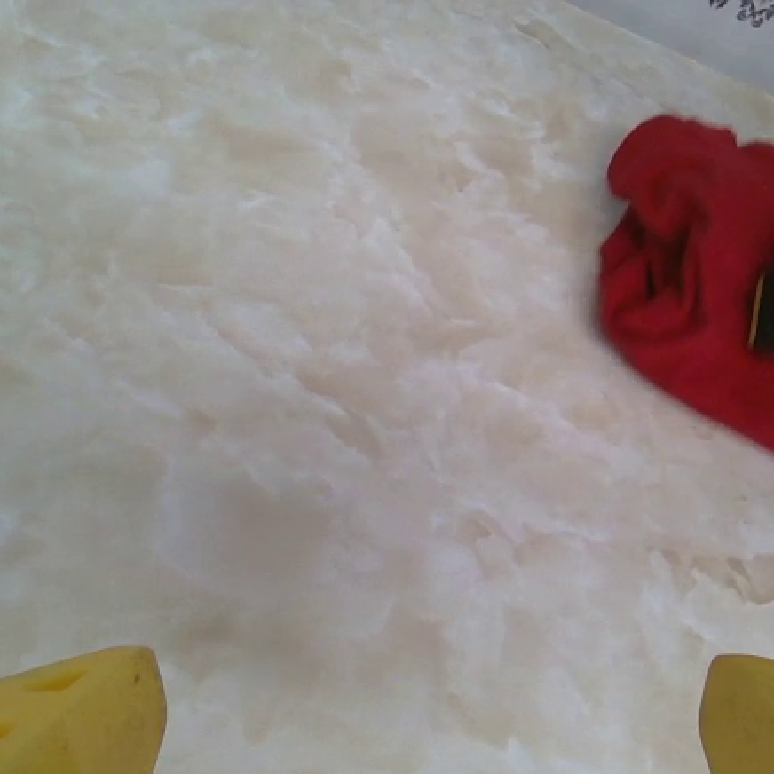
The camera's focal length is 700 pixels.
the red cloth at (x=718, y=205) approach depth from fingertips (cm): 29.0
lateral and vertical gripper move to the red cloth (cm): right by 14.0 and up by 2.2
